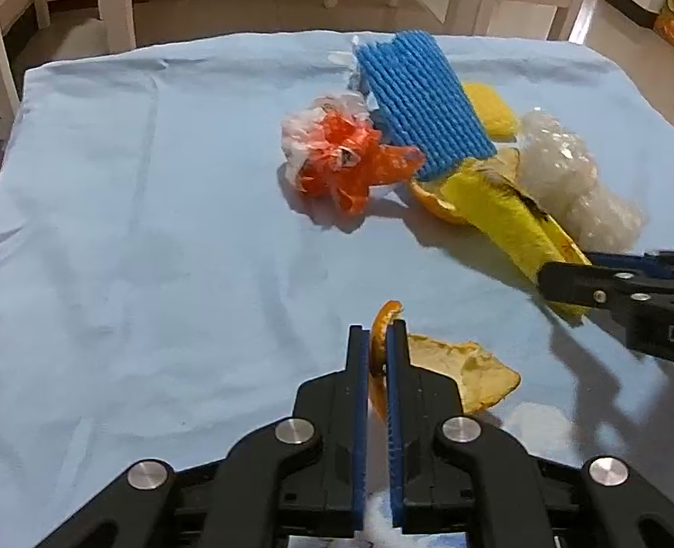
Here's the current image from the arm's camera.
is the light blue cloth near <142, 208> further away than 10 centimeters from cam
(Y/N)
Y

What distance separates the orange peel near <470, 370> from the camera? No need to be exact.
17 centimeters

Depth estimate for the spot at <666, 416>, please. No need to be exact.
18 centimeters

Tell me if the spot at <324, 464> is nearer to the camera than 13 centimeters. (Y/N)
Y

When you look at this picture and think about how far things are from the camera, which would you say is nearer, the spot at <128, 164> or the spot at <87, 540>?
the spot at <87, 540>

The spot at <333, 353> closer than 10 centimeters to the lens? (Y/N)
N

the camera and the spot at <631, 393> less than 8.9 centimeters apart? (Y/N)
N

